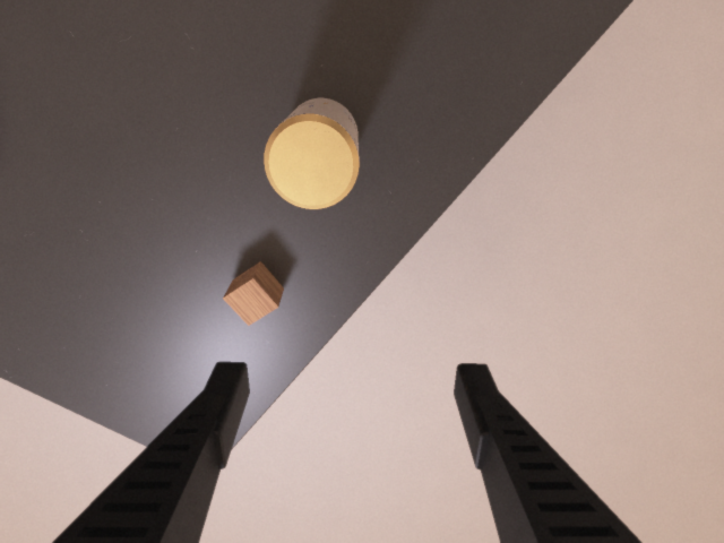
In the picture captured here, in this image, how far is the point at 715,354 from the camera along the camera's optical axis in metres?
1.348

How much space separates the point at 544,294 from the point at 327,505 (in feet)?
3.511

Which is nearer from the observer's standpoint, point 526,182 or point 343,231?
point 343,231

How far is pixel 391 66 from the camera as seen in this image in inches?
15.48

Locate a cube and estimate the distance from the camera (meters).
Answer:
(253, 293), 0.446 meters

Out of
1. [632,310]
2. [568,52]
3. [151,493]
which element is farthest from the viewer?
[632,310]

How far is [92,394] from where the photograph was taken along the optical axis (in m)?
0.549

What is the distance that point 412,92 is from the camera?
40.3 cm

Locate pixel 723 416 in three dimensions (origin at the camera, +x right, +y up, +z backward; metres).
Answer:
(1.176, -0.473, -1.459)

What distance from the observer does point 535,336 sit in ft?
4.296

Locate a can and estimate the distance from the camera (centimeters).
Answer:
(313, 155), 30.6 centimeters

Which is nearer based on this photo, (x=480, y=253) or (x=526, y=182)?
(x=526, y=182)

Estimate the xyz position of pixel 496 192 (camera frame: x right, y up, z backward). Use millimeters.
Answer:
(334, 196, -1117)

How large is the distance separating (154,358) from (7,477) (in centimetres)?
152.3

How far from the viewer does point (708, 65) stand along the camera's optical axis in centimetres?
99.6

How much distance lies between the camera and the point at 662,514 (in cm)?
166.9

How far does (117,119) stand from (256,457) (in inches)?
53.00

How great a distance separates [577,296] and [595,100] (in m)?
0.520

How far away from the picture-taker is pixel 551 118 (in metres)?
1.041
